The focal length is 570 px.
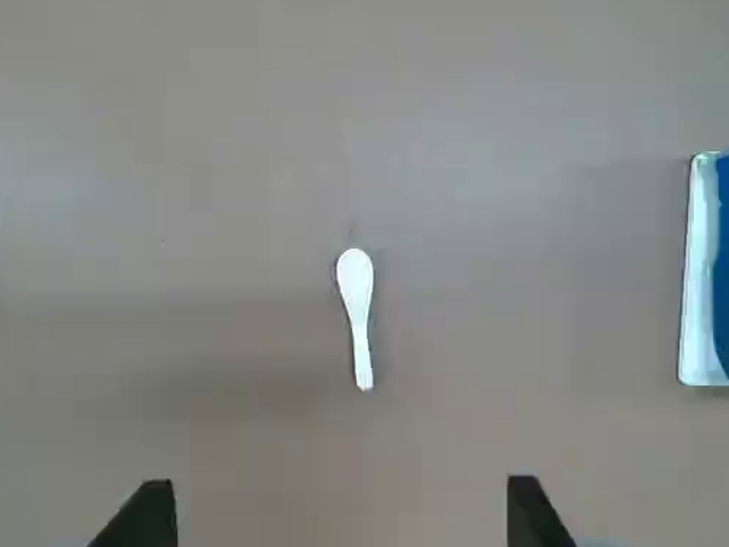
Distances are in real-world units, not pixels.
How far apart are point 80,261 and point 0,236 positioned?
87 millimetres

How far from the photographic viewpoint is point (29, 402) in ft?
1.984

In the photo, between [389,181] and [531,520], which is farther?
[389,181]

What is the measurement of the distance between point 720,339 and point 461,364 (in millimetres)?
259

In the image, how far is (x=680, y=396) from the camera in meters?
0.579

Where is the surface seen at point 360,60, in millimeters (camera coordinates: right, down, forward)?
(-4, -212, 562)

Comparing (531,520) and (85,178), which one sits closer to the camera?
(531,520)

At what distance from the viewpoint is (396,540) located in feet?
1.980

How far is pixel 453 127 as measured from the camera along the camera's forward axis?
0.564 meters

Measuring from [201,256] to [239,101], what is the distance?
6.38 inches

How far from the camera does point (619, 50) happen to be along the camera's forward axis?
0.552 m

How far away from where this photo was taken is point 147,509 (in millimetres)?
127

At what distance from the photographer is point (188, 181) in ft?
1.898

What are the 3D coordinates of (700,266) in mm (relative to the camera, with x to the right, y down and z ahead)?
(342, -7, 563)

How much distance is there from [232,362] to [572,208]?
0.385m

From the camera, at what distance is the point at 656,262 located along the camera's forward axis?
22.37 inches

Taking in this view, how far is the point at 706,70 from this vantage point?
550mm

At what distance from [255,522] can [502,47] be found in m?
0.559

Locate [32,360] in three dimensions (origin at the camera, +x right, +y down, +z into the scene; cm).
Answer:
(-35.2, 9.2, 60.1)

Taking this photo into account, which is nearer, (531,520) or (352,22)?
(531,520)

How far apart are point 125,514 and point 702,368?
1.992 ft
